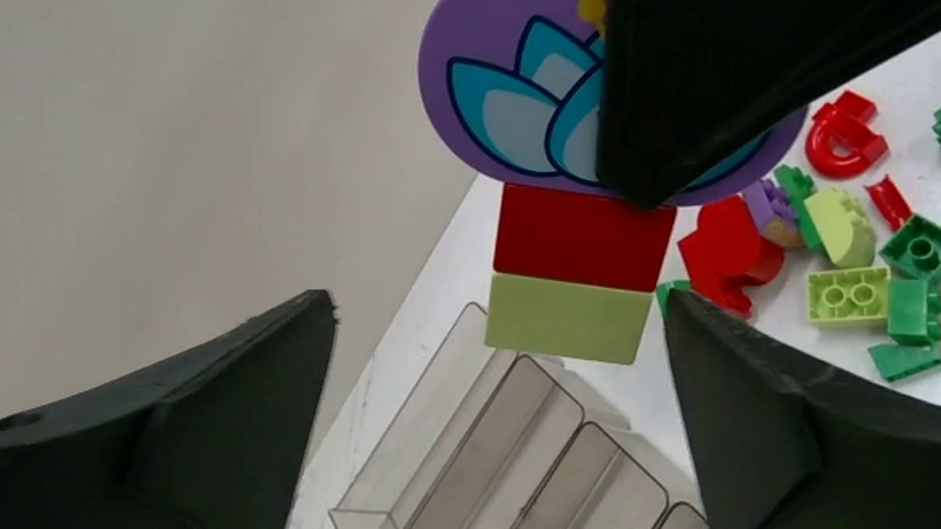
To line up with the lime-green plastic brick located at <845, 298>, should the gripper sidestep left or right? right
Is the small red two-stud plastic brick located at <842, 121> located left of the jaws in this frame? nope
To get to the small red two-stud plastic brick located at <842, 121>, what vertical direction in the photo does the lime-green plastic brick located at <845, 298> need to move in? up
